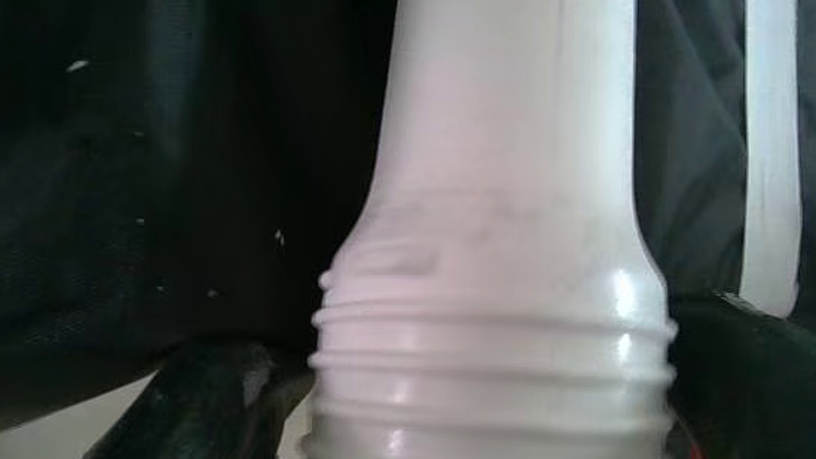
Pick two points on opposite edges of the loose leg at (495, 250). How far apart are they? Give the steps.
Real size ≈ 4.1 cm
Edge pixels: (345, 244), (650, 258)
Apparent size = √((650 - 345)² + (258 - 244)²) = 305 px
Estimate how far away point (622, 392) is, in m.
0.072
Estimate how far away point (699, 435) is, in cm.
7.5
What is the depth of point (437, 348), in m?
0.066
